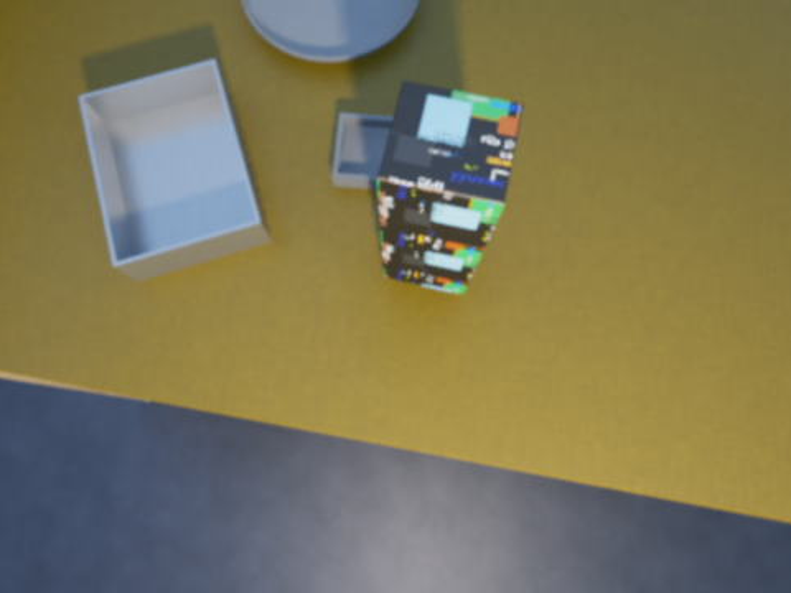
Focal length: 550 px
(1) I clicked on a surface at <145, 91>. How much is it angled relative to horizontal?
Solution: about 89°
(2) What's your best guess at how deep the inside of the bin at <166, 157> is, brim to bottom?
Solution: about 3.8cm
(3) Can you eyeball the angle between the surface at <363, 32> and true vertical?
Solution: about 90°
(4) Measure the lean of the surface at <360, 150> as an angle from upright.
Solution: about 90°
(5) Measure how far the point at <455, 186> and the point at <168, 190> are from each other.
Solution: about 29.6cm
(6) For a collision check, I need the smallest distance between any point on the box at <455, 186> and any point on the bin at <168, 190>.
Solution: about 9.9cm
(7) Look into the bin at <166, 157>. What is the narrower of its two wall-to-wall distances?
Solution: about 10.9cm
